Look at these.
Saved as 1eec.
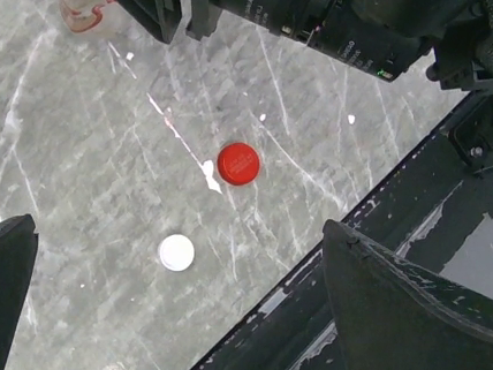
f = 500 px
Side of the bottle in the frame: left.
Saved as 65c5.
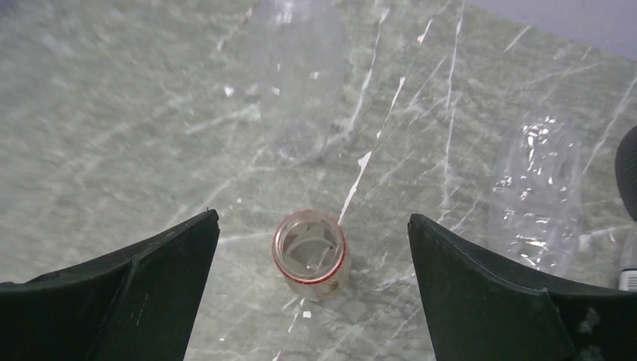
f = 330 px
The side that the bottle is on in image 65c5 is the right.
